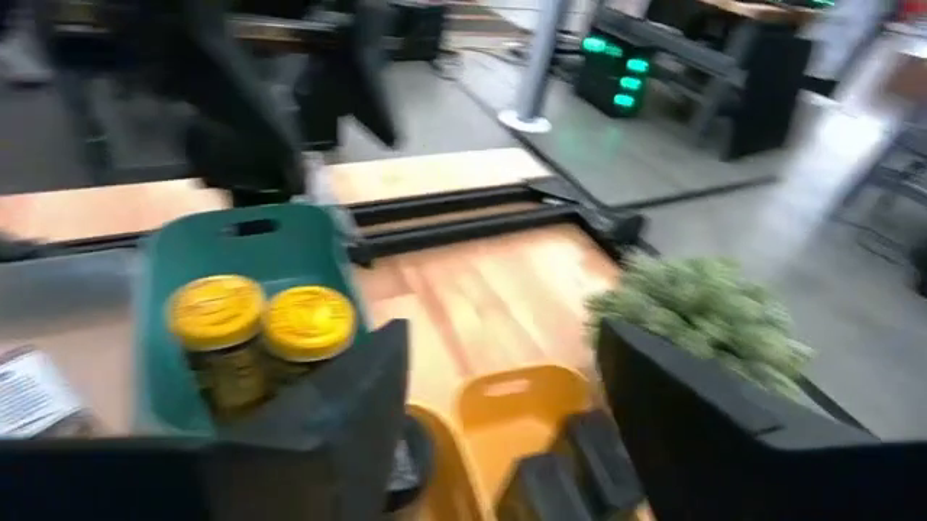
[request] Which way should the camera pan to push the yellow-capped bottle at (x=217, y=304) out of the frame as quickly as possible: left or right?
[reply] right
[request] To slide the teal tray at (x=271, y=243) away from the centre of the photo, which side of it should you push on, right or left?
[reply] right
